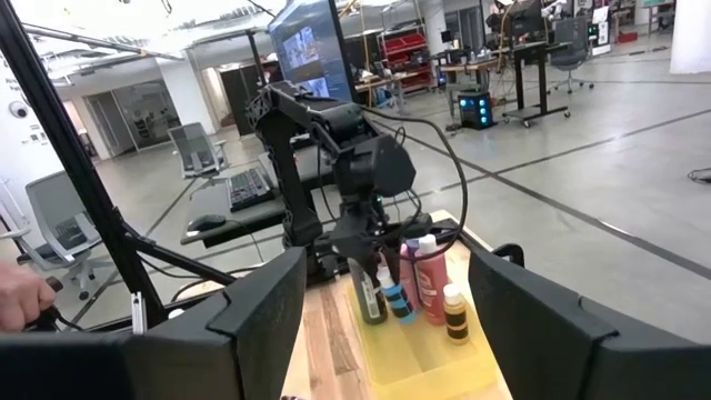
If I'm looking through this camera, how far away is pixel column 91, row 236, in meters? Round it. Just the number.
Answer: 2.8
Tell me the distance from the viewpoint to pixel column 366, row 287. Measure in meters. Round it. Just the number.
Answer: 0.6
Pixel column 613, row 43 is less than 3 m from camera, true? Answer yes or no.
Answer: No.
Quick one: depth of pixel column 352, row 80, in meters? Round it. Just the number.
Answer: 1.0
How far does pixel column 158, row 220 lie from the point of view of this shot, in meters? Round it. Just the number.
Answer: 3.7
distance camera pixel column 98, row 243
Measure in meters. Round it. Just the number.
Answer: 2.8
